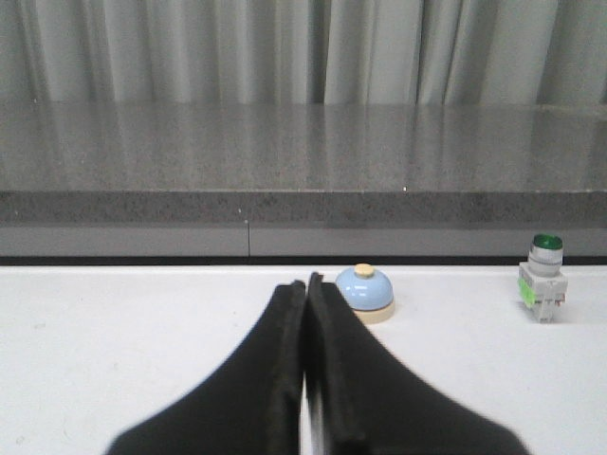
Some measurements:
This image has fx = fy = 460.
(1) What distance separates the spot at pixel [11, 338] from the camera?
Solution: 42.4 cm
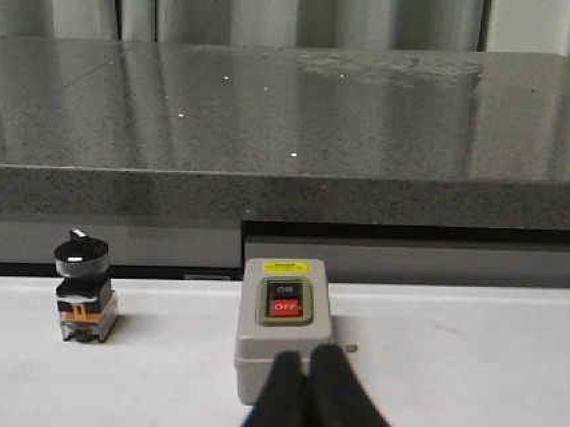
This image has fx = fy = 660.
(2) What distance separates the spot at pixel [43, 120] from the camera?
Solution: 63.0 cm
